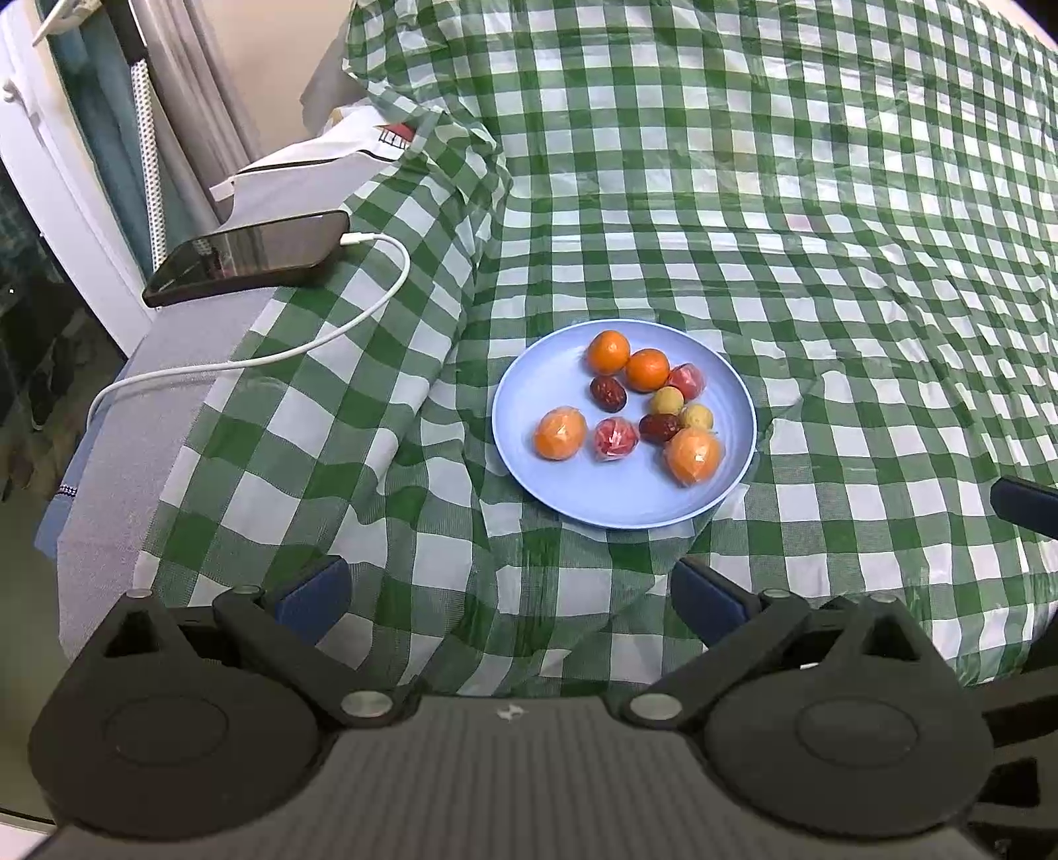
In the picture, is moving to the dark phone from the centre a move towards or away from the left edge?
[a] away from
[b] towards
[b] towards
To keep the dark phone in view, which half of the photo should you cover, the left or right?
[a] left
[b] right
[b] right
